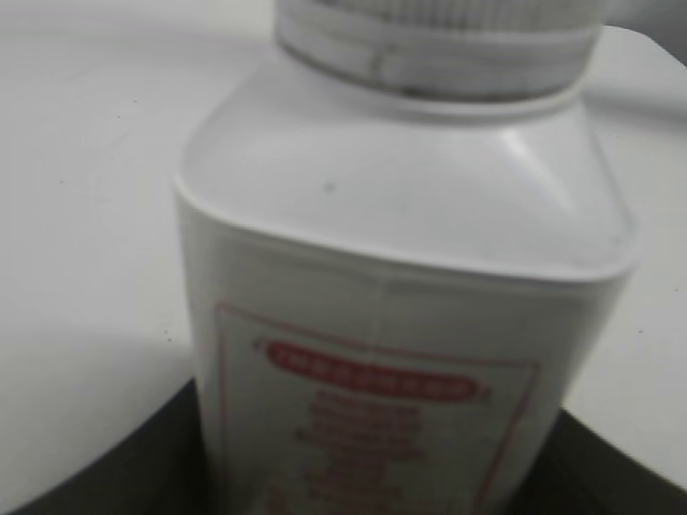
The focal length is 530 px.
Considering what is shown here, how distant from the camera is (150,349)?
0.142 metres

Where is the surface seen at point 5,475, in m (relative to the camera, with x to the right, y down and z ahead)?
(-0.071, 0.050, 0.112)

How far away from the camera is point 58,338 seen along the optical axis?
14.2 cm

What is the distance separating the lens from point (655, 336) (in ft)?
0.542

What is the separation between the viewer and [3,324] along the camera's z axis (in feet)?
0.471

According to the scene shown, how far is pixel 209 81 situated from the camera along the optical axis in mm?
291

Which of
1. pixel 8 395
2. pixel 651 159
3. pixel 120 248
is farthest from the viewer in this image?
pixel 651 159

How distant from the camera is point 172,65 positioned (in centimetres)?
30.1

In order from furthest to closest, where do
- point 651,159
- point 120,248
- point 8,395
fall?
point 651,159
point 120,248
point 8,395

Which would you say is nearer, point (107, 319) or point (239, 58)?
point (107, 319)

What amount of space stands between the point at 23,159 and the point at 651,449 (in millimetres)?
232

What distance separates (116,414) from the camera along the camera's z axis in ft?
0.413

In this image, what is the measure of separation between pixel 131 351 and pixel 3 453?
0.035 m

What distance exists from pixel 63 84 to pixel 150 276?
0.520ft

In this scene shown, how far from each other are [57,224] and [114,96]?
0.108 meters

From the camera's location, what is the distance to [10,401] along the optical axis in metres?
0.126

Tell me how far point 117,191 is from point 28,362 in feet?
0.263

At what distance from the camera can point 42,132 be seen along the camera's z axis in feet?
0.744

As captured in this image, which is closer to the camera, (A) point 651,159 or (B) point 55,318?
(B) point 55,318

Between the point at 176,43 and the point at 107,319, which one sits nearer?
the point at 107,319

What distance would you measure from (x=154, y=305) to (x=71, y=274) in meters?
0.030

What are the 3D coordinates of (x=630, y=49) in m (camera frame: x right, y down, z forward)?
(0.227, -0.151, 0.422)

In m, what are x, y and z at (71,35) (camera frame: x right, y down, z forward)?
(-0.163, -0.123, 0.320)
